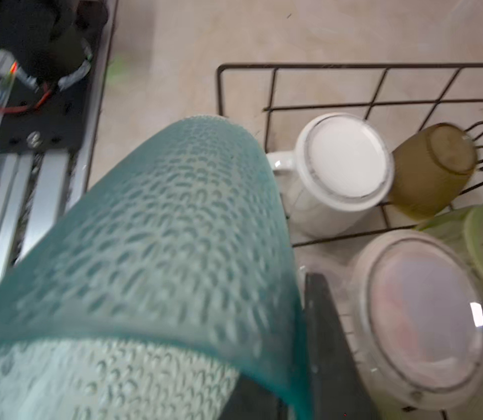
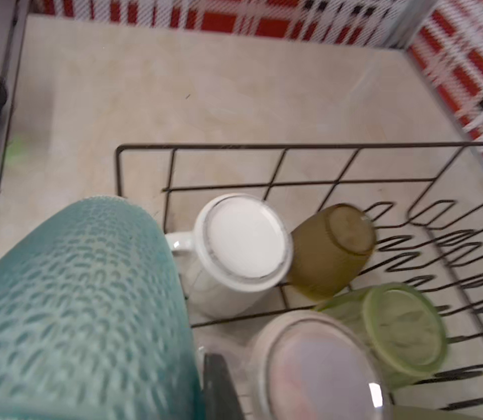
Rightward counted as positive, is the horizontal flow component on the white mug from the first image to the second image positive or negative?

Negative

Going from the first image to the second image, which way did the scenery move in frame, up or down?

Down

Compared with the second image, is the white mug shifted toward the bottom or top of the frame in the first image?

Top

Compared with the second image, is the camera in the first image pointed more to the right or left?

Left

